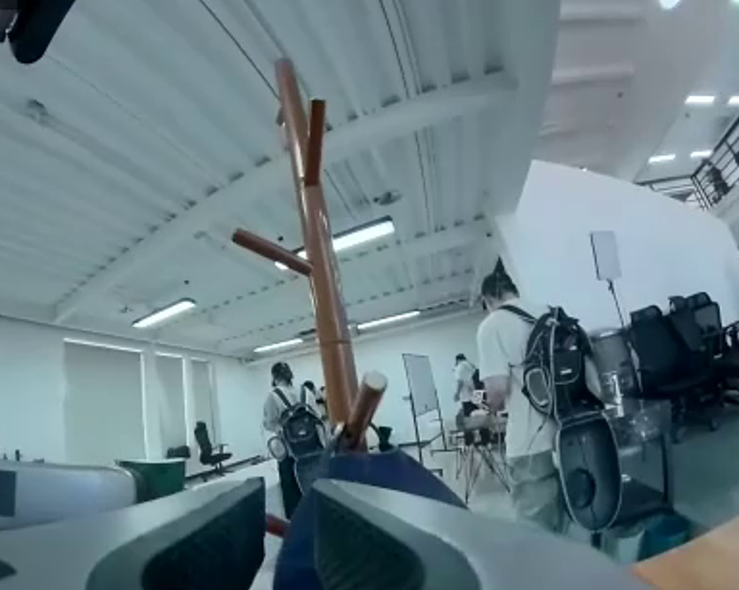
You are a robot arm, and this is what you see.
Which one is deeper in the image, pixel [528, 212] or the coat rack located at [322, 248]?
pixel [528, 212]
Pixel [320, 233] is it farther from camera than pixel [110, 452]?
no
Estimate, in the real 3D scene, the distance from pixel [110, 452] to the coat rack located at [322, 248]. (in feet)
17.1 ft
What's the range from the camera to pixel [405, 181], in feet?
8.8 ft
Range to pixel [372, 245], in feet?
12.0 ft
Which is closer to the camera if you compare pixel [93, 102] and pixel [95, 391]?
pixel [93, 102]
